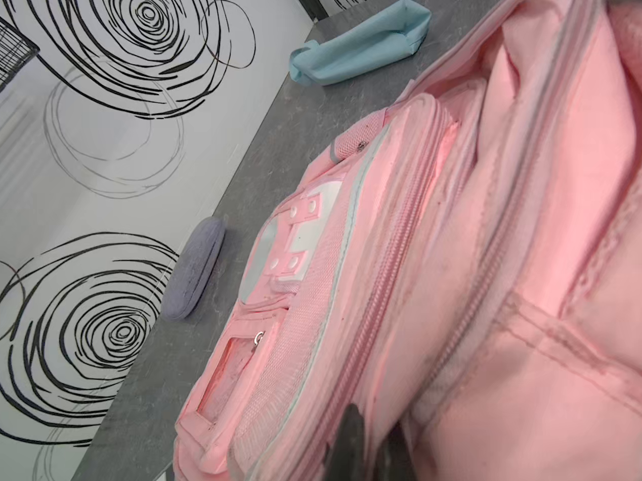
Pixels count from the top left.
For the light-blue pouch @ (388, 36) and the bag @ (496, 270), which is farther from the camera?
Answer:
light-blue pouch
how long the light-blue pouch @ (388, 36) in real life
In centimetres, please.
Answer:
26.2
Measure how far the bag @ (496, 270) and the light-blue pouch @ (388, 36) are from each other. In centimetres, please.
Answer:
52.6
